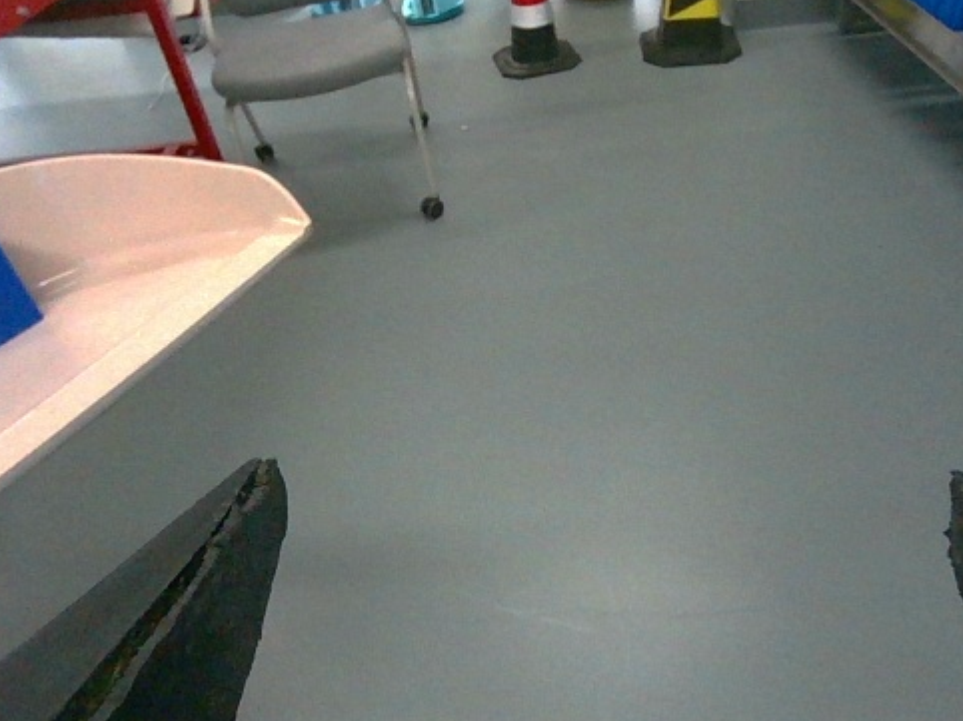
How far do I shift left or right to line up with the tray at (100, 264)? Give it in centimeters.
Left: 22.2 centimeters
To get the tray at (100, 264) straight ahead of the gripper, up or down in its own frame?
Down
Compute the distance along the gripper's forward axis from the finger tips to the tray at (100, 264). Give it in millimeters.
257 millimeters
